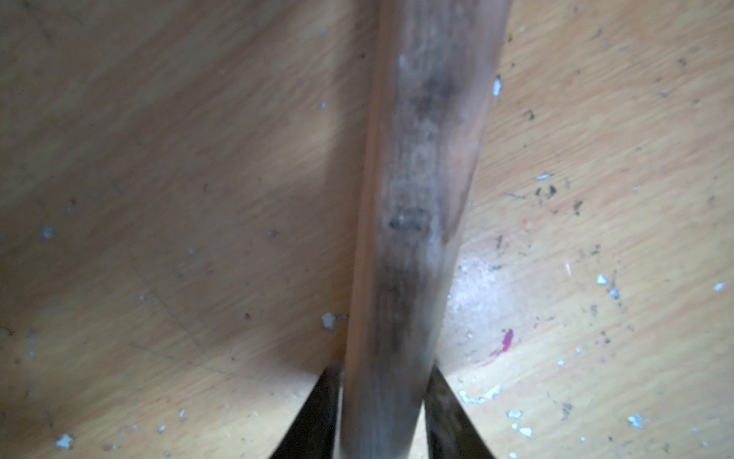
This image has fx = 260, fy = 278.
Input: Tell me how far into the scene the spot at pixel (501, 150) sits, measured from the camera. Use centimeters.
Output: About 7.3 cm
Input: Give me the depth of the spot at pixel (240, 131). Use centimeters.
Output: About 6.9 cm
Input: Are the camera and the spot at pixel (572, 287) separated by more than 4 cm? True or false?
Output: True
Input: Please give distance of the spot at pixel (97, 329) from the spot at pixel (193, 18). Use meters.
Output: About 0.092 m
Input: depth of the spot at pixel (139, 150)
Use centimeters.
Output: About 6.9 cm
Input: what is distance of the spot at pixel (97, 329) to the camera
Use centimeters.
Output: About 8.2 cm
